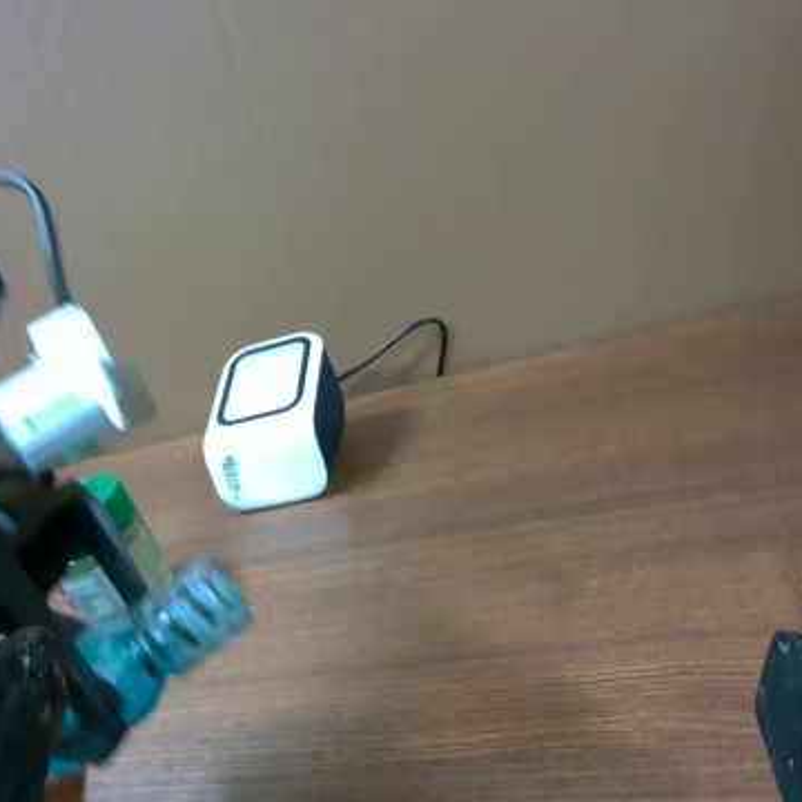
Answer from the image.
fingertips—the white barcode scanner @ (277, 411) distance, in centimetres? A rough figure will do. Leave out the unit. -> 44
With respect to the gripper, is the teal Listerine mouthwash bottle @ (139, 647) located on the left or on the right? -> left
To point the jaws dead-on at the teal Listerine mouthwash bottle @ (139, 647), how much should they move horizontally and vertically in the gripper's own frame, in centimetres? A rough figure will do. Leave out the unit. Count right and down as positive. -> (-9, 10)
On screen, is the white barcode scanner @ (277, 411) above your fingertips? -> yes
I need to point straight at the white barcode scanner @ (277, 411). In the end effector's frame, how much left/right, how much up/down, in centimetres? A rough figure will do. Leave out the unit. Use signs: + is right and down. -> (-10, 15)
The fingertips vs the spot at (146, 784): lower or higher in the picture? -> higher
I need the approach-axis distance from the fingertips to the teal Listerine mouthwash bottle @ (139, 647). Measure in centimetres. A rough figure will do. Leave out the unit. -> 11
